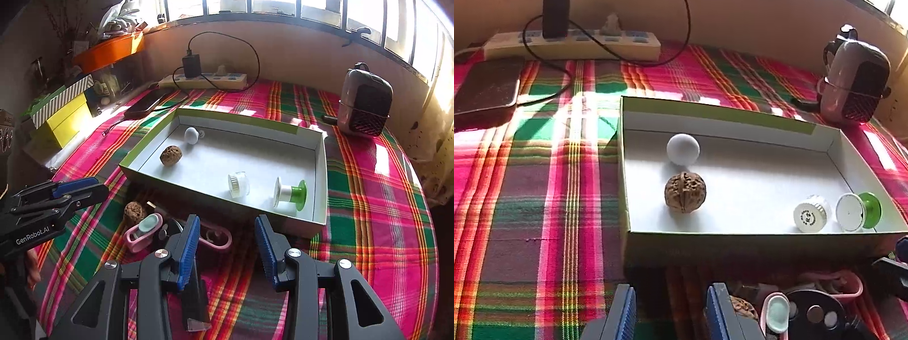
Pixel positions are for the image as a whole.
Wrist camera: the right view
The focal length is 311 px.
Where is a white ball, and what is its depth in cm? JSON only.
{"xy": [683, 148], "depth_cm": 24.0}
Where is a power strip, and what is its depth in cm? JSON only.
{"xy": [574, 46], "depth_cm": 36.7}
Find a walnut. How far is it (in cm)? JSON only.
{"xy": [685, 193], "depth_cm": 20.2}
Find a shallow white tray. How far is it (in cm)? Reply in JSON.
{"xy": [751, 247], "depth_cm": 18.0}
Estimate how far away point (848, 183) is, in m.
0.291
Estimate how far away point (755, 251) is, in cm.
18.4
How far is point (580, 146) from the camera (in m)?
0.248
